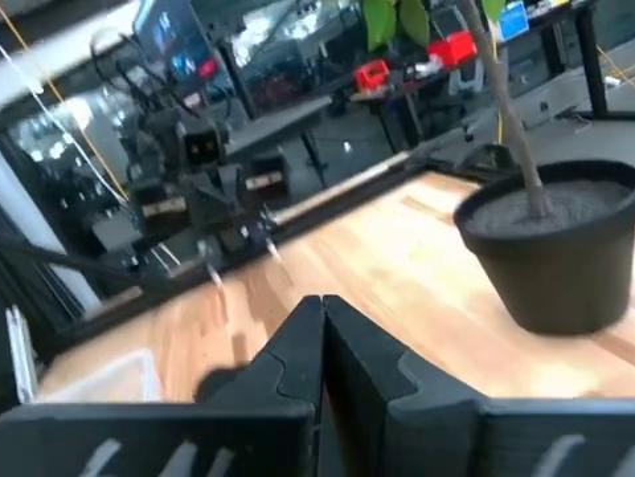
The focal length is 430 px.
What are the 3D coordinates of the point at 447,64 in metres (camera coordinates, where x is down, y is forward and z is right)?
(-1.073, 2.702, 0.797)

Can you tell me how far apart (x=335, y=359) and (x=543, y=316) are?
0.955ft

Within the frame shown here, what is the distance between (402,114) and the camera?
3.500 metres

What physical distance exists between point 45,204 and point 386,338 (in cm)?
404.5

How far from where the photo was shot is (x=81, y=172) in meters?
3.428

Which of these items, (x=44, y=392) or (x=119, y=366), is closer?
(x=119, y=366)

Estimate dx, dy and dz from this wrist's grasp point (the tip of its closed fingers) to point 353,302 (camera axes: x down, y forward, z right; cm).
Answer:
(5.4, 38.3, 3.8)

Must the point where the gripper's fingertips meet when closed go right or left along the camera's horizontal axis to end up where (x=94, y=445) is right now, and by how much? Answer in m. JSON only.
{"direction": "left", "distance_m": 0.021}

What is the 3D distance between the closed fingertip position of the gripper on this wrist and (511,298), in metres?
0.273

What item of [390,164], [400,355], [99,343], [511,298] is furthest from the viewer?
[390,164]

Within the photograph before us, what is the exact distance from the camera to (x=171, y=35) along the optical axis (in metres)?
1.423

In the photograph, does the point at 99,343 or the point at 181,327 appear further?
the point at 99,343

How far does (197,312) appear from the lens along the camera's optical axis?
0.638 metres

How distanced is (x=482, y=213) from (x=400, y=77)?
2664mm

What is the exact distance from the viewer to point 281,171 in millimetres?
550

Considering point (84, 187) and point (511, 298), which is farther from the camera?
point (84, 187)

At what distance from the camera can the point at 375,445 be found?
6.3 cm

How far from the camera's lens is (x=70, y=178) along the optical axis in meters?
3.415

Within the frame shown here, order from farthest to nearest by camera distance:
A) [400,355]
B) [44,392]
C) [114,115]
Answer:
[114,115], [44,392], [400,355]

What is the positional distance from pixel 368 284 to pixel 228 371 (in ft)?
0.652

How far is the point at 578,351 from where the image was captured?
31.4 centimetres

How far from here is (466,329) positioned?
37.9 centimetres

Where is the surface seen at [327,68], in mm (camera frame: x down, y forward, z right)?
(-1467, 3714, 79)

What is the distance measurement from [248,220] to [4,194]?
3394 mm

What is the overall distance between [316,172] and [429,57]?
1.254m

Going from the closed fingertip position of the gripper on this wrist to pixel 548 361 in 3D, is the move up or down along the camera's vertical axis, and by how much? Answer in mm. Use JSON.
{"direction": "down", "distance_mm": 69}

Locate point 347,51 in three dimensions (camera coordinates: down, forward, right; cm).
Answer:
(-160.3, 369.5, 24.8)
